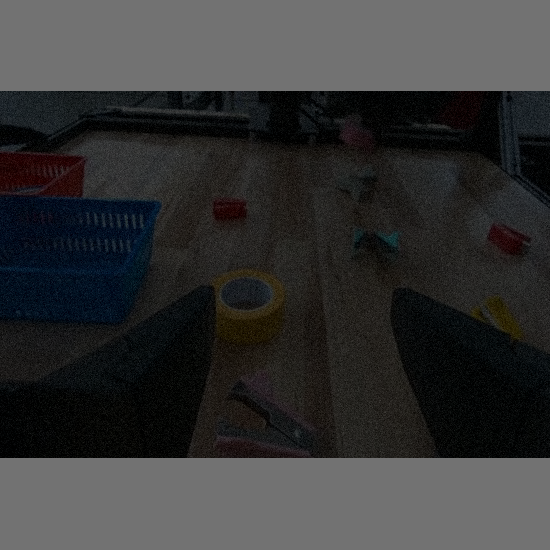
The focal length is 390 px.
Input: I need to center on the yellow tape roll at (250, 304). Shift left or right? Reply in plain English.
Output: Left.
